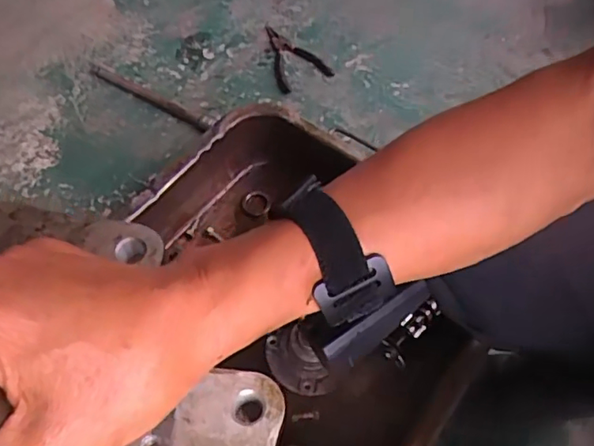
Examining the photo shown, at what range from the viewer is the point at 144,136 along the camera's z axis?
2.836 ft

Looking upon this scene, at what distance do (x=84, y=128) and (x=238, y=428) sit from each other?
0.722 meters

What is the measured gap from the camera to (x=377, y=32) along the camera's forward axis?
0.986 m

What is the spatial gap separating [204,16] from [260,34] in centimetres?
10.3

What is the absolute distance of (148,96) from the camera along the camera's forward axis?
0.890 m

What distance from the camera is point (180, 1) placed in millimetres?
997

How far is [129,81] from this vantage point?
35.93 inches

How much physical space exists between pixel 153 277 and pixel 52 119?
0.748 m

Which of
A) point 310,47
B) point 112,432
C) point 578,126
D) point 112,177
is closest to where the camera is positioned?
point 112,432

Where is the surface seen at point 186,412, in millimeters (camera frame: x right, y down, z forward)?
(-47, 82, 245)

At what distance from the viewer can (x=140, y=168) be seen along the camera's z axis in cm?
84.0

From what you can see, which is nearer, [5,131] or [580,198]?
[580,198]

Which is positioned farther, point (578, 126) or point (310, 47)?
point (310, 47)

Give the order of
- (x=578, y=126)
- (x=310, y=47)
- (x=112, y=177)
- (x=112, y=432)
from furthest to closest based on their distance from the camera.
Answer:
1. (x=310, y=47)
2. (x=112, y=177)
3. (x=578, y=126)
4. (x=112, y=432)

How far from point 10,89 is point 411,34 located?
0.670 metres

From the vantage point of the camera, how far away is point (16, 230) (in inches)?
11.41

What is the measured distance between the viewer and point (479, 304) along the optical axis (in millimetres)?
359

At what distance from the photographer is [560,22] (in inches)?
39.47

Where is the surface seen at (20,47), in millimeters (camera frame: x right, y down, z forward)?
(-443, -281, 923)

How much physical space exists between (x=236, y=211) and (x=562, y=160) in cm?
56.3

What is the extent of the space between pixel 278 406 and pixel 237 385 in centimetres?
2.0

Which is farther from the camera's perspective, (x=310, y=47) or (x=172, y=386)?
(x=310, y=47)

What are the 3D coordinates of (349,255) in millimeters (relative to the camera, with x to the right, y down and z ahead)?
(23, 14, 247)
